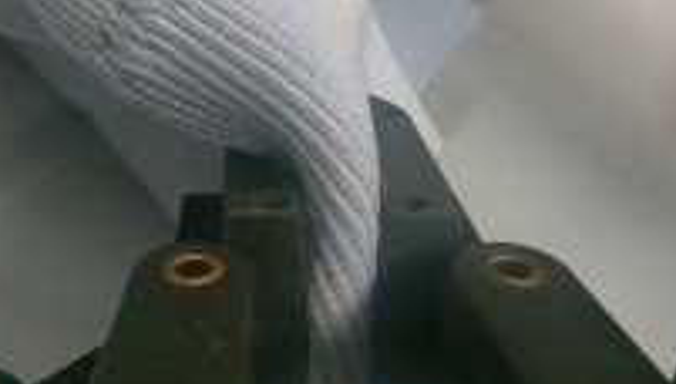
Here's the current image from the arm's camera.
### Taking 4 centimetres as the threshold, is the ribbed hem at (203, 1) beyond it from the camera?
yes

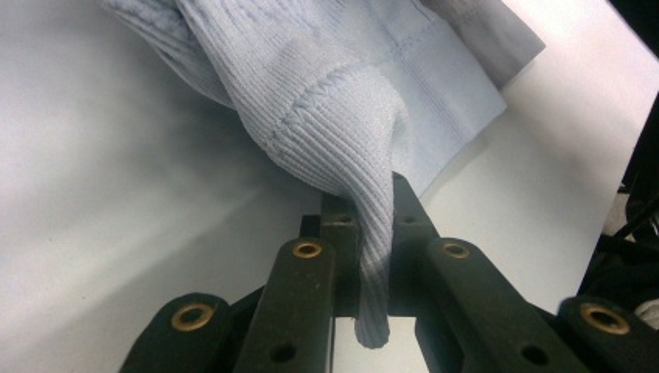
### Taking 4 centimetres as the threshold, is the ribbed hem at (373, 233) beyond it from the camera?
yes

